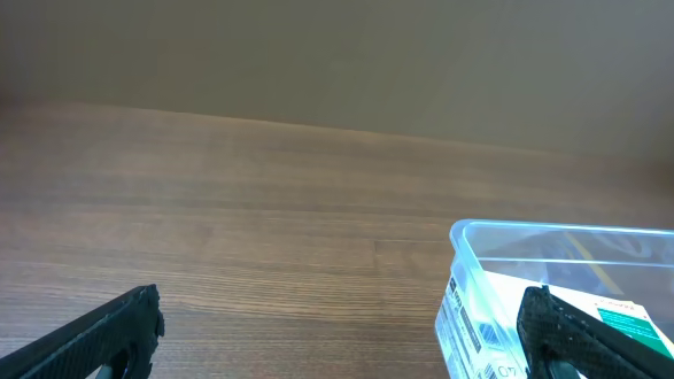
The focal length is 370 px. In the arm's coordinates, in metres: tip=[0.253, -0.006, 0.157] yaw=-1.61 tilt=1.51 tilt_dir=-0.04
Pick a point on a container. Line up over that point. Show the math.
Container: pixel (643, 265)
Going straight down, the gripper lands: below the picture
Error right in the picture: about 0.263 m
Error up in the picture: about 0.159 m
Picture right, in the arm's axes = (cos(yaw), sin(yaw)) = (cos(-1.61), sin(-1.61)) = (-0.039, -0.999)
Picture up, in the arm's axes = (-sin(yaw), cos(yaw)) = (0.999, -0.039)
Move = error right * picture right + error up * picture up = 0.263 * (-0.039, -0.999) + 0.159 * (0.999, -0.039) = (0.149, -0.269) m
New position = tip + move = (0.253, -0.006) + (0.149, -0.269) = (0.402, -0.275) m
Length of the move = sqrt(0.149^2 + (-0.269)^2) = 0.308 m
Lined up already (within 0.02 m)? 0.308 >= 0.02, so no
